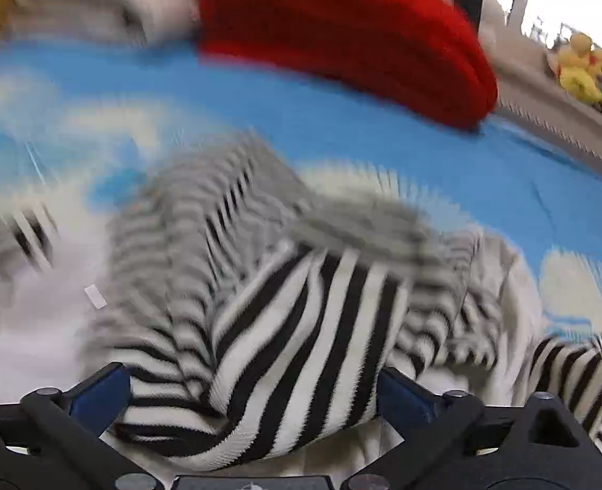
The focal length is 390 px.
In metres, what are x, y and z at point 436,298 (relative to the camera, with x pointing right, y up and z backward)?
(0.083, -0.031, -0.229)

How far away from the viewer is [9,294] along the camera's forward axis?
18.9cm

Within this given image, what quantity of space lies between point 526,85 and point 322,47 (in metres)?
0.745

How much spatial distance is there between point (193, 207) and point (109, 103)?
1.069ft

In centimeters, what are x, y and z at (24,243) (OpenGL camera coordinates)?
(-18.8, 0.4, -22.4)

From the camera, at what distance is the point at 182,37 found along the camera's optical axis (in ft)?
2.246

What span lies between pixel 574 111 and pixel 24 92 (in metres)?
1.383

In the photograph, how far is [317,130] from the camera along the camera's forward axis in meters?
0.517

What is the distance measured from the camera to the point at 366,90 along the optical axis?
2.237 feet

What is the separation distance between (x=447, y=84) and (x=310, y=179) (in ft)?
1.265

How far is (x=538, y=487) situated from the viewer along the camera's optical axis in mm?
48

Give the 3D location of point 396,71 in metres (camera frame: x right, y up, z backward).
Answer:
(0.171, 0.302, -0.634)

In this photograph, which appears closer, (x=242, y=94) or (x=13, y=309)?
(x=13, y=309)

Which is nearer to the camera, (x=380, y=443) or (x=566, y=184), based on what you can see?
(x=380, y=443)

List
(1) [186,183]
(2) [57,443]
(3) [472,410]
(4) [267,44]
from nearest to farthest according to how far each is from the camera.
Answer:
(2) [57,443] < (3) [472,410] < (1) [186,183] < (4) [267,44]

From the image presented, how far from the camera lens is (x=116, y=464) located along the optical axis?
0.184 ft

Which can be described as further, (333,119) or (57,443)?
(333,119)

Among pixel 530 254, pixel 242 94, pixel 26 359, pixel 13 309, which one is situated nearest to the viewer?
pixel 26 359

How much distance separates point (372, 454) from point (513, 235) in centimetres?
36.9

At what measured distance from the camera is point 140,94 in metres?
0.505

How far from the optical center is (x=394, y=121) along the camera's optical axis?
0.625 m

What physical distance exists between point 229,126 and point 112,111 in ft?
0.504

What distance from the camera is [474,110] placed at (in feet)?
2.110
